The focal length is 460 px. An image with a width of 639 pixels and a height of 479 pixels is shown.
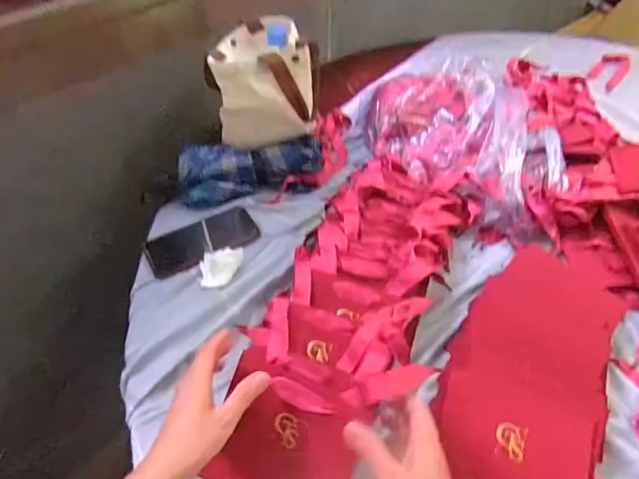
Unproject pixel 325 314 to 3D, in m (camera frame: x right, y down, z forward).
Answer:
(0.006, 0.090, 0.544)

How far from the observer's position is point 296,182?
746 millimetres

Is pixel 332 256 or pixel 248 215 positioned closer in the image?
pixel 332 256

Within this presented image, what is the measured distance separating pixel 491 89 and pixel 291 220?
40.1 centimetres

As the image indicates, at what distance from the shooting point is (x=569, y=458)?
1.403ft

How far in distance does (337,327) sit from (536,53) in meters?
0.91

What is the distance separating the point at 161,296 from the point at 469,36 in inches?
39.17

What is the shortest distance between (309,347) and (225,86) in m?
0.41

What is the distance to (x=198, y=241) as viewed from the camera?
0.68 metres

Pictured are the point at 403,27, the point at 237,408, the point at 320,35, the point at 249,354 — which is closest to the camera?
the point at 237,408

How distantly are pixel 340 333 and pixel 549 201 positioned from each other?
0.37m

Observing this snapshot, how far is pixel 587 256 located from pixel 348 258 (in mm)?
357

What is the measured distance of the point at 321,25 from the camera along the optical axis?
100.8 cm

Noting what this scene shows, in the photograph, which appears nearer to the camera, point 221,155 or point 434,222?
point 434,222

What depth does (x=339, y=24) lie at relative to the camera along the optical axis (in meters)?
1.02

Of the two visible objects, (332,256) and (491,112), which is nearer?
(332,256)

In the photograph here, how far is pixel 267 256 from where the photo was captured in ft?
2.18

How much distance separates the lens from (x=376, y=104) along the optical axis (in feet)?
2.63

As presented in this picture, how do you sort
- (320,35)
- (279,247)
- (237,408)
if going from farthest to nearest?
(320,35), (279,247), (237,408)

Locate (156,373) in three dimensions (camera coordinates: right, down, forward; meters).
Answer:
(-0.194, 0.160, 0.537)

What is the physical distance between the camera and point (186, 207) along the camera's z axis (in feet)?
2.35

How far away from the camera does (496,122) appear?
72.4cm

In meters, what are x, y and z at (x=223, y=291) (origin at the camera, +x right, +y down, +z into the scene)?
(-0.131, 0.071, 0.620)
